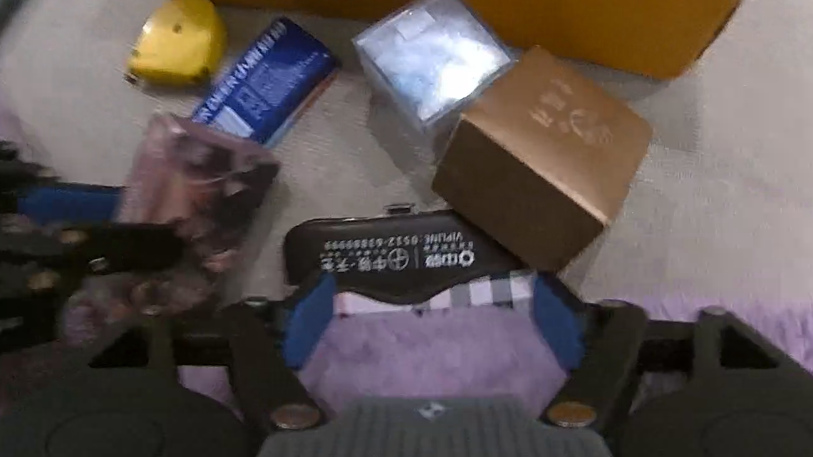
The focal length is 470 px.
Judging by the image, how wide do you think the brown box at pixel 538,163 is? 5.1 centimeters.
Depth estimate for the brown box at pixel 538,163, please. 12.7 centimeters.
